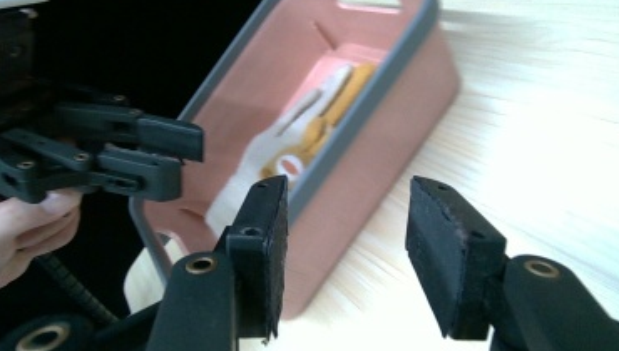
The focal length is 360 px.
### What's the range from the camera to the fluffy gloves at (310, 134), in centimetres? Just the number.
29.9

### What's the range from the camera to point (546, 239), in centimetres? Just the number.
20.3

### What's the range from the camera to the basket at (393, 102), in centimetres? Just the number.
23.1

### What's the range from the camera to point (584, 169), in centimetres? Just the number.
20.6

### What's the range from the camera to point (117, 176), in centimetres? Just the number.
18.8

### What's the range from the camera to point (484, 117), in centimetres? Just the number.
25.8

